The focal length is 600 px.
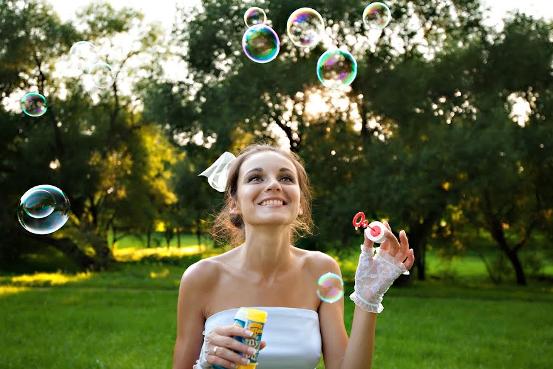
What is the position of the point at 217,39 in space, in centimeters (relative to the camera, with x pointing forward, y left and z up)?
(1693, 167, 408)

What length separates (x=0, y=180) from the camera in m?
22.5

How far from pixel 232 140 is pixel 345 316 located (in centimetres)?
660

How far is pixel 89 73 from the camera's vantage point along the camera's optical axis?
8196mm

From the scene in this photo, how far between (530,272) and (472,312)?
600 inches

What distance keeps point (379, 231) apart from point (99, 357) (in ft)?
19.6

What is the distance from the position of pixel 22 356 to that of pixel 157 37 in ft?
61.3

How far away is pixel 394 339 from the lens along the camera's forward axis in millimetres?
9042

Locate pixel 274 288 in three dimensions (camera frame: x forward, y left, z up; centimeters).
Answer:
(308, 1, -54)

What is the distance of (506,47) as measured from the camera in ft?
55.3

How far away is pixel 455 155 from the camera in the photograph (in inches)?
576

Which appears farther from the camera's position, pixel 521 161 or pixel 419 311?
pixel 521 161

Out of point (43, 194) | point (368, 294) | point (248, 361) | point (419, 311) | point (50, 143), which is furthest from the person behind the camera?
point (50, 143)

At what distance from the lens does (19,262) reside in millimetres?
25987

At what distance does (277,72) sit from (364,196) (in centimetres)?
411

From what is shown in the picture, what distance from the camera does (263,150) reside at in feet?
10.6

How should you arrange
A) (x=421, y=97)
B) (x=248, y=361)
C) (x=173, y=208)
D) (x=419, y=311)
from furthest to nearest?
(x=173, y=208) > (x=421, y=97) > (x=419, y=311) > (x=248, y=361)

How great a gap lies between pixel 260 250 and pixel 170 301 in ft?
34.4

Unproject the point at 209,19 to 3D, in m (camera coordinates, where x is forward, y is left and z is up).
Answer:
(16.92, 1.90, 4.66)

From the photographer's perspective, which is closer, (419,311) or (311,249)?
(419,311)

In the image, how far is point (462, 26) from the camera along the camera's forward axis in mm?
17695

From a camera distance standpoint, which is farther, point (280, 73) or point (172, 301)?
point (280, 73)

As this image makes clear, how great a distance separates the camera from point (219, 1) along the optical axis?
1709 cm
